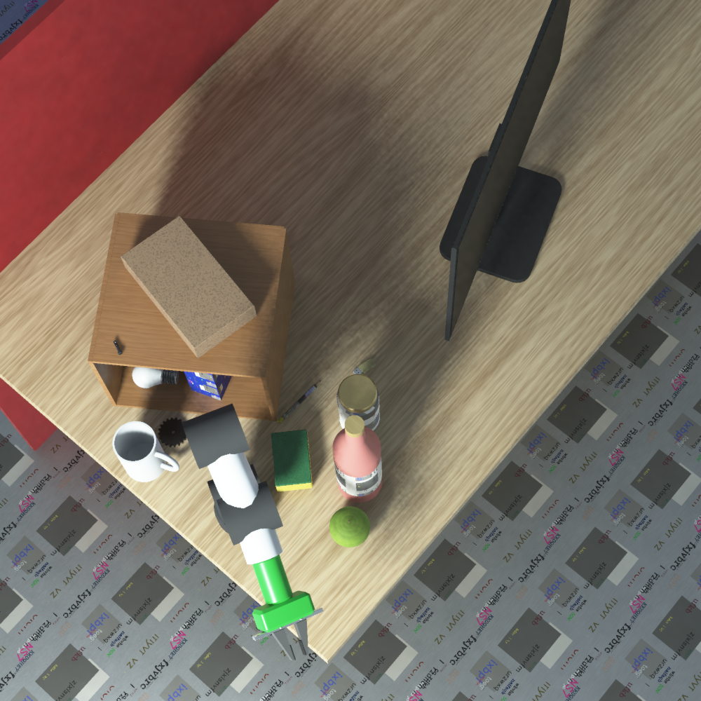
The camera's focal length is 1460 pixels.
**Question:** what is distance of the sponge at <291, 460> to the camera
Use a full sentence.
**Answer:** From where the picture was taken, the sponge at <291, 460> is about 8.0 feet away.

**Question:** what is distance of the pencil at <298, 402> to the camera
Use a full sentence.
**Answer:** From where the picture was taken, the pencil at <298, 402> is about 8.2 feet away.

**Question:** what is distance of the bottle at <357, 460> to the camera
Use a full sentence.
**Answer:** From where the picture was taken, the bottle at <357, 460> is about 7.4 feet away.

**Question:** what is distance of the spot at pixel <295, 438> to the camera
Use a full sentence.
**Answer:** From where the picture was taken, the spot at pixel <295, 438> is about 8.0 feet away.

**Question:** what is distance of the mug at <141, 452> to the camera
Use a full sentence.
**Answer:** From where the picture was taken, the mug at <141, 452> is about 8.1 feet away.

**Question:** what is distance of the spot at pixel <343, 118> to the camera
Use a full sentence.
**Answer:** From where the picture was taken, the spot at pixel <343, 118> is about 8.9 feet away.

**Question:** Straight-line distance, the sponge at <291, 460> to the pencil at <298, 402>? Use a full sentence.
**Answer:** The vector from the sponge at <291, 460> to the pencil at <298, 402> has a length of 0.4 feet.

